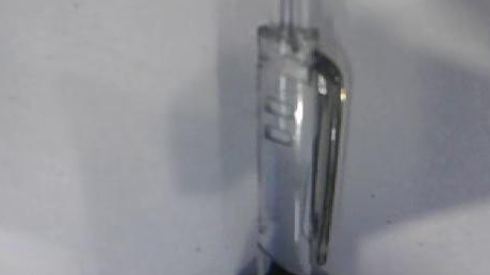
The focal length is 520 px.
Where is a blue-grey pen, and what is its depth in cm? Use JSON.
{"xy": [300, 93], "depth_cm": 9.3}
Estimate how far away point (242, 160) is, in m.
0.105
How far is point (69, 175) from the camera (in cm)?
10.7
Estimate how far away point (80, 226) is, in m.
0.111
